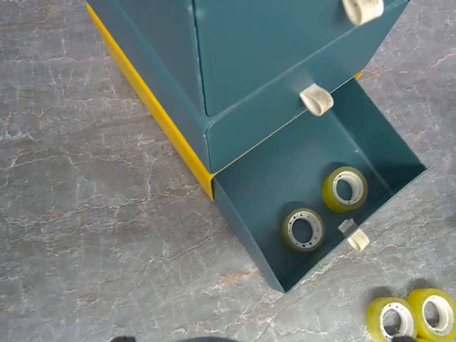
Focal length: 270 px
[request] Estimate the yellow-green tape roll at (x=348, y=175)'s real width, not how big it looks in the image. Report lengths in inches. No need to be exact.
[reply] 2
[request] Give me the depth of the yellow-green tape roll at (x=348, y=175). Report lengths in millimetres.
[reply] 301
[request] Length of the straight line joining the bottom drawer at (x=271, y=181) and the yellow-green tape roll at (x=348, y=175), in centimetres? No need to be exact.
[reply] 9
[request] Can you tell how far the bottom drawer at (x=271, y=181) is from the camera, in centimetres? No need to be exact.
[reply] 30
